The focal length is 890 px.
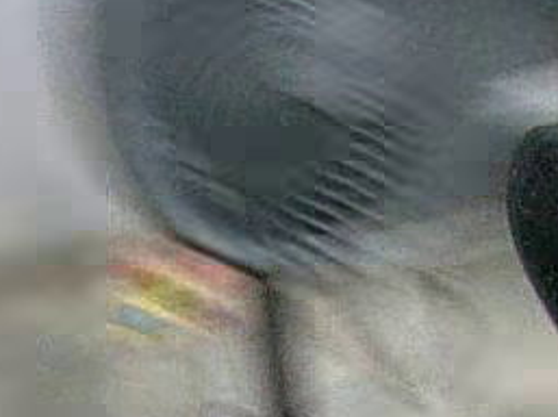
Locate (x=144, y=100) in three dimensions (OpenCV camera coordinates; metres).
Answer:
(-0.071, -0.056, 0.454)

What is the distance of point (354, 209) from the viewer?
0.510 metres

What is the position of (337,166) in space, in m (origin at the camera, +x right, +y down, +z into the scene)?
(0.032, -0.024, 0.505)

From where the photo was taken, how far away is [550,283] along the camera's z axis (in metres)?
0.101

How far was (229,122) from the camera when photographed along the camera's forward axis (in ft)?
1.557

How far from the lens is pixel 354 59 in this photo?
487 mm

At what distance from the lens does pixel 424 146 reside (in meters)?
0.518

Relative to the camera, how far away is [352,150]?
0.505 m

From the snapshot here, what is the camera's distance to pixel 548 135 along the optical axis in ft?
0.332

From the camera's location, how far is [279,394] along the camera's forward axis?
2.397 feet

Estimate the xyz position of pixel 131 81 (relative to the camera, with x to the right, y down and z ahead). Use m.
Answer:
(-0.076, -0.065, 0.446)

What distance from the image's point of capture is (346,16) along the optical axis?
0.478 m
